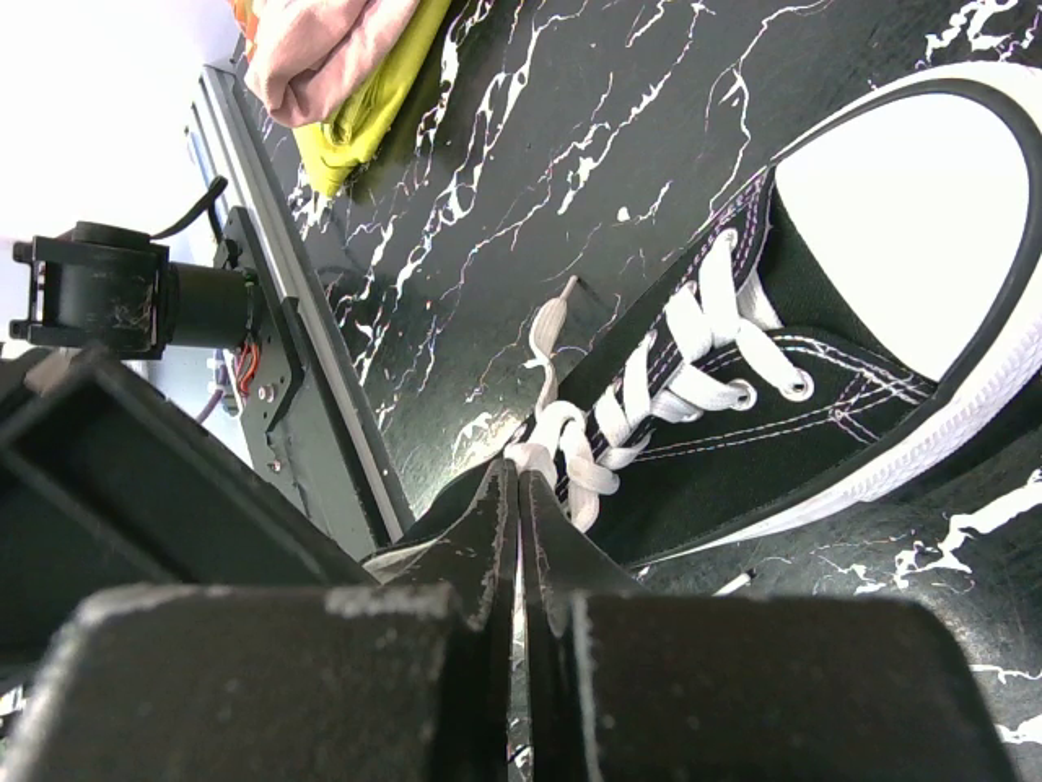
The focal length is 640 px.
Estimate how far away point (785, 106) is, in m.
0.203
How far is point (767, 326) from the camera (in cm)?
16.4
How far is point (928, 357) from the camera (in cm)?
14.4
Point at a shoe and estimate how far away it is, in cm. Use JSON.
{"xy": [844, 325], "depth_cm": 15.1}
